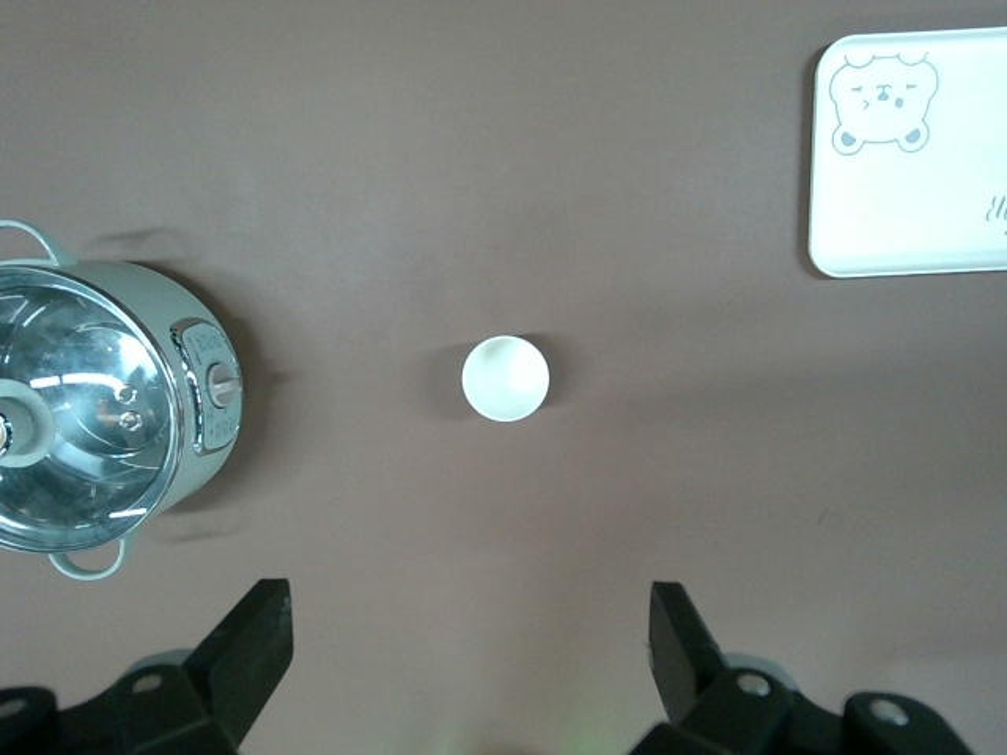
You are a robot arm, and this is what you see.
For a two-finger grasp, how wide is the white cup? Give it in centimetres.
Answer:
8.0
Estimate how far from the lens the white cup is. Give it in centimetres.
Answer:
57.7
